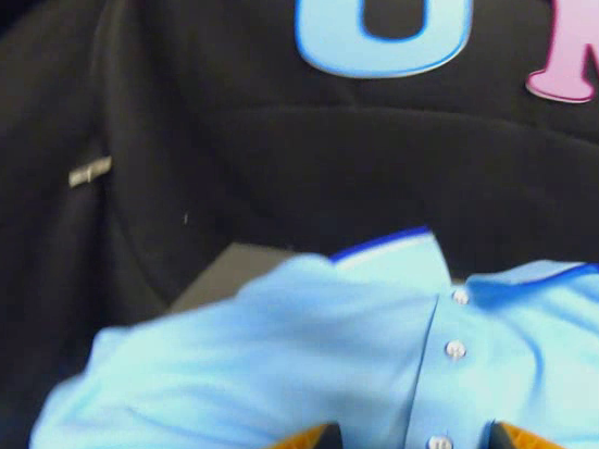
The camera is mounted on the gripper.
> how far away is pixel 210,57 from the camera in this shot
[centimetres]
65.8 centimeters
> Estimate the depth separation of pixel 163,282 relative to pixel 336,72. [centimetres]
34.7 centimeters
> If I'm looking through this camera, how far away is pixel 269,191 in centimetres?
76.5 centimeters
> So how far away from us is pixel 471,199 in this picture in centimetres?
59.8 centimeters
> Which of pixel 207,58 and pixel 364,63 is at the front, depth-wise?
Pixel 364,63
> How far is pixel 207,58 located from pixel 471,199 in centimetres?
63.7 centimeters
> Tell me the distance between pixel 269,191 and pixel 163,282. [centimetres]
43.2 centimeters
